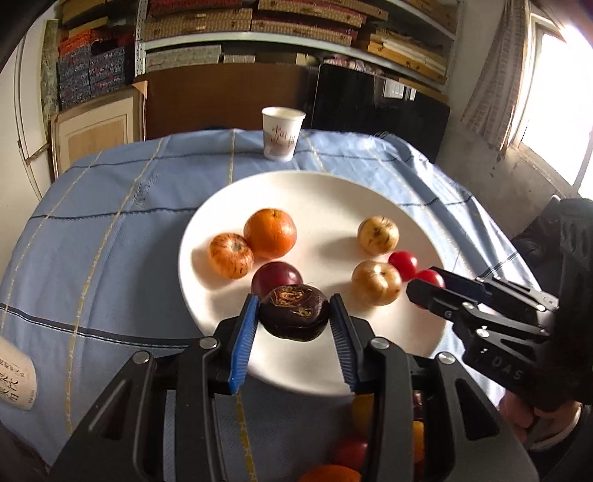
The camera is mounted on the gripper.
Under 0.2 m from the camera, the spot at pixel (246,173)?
nope
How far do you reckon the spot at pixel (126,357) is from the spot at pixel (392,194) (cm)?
41.8 cm
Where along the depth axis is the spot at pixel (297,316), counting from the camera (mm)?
108 mm
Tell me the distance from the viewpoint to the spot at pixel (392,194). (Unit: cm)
35.8 cm
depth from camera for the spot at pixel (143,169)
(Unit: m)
0.317 m
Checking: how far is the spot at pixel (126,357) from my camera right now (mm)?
130 mm
